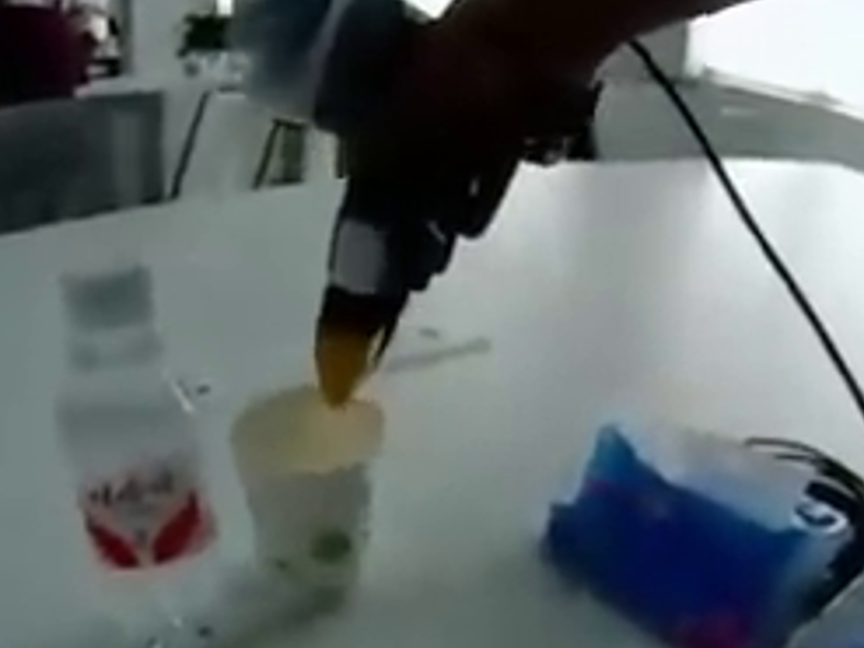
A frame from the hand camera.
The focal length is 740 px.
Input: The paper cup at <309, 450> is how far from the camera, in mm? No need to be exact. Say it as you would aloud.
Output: three hundred twenty millimetres
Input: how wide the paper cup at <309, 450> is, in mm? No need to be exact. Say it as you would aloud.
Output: fifty-seven millimetres
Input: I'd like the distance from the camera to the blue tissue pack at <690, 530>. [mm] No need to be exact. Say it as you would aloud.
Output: three hundred forty-eight millimetres
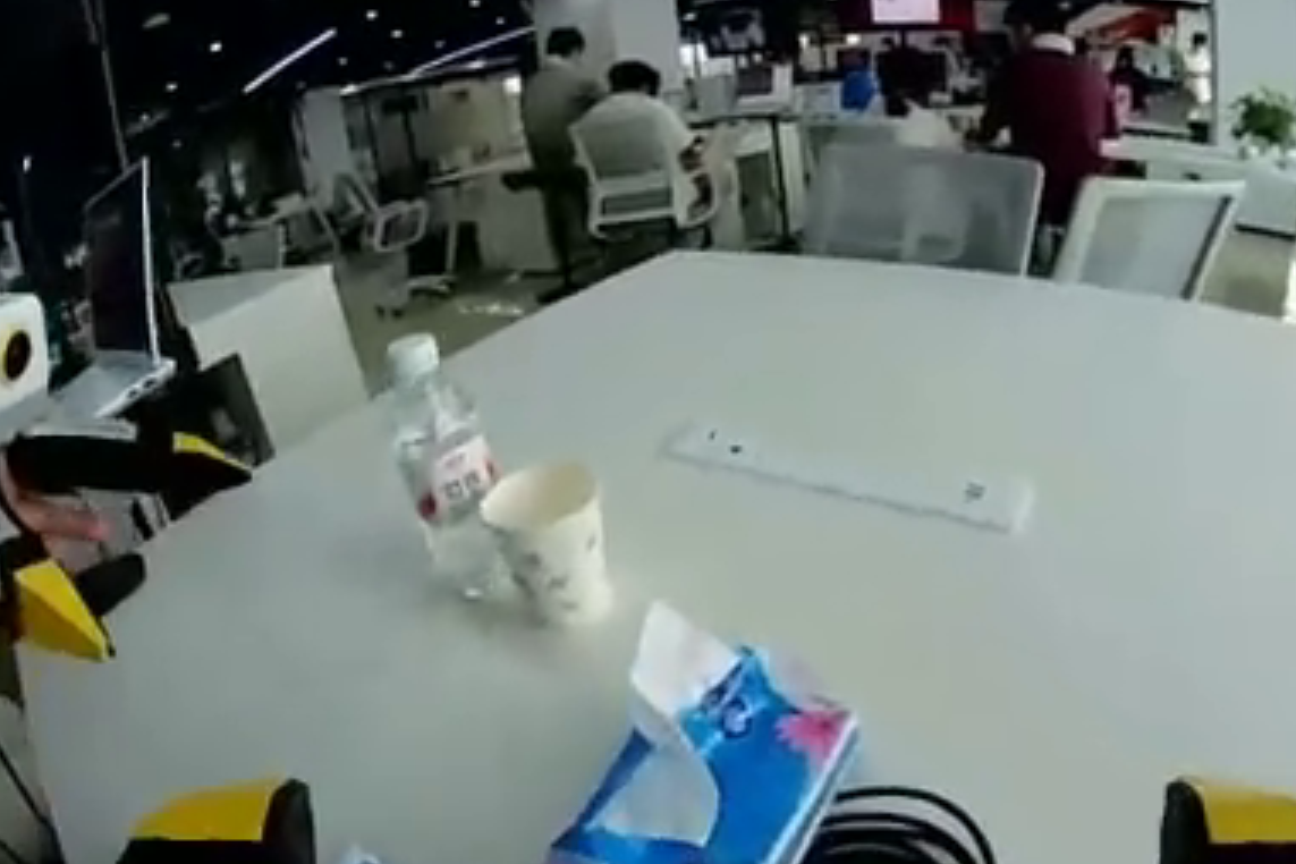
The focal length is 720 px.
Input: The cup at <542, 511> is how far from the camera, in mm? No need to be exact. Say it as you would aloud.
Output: four hundred thirty-five millimetres
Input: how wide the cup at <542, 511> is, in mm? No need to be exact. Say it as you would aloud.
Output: sixty-one millimetres
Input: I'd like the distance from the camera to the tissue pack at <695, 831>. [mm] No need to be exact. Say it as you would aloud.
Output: two hundred thirty-one millimetres
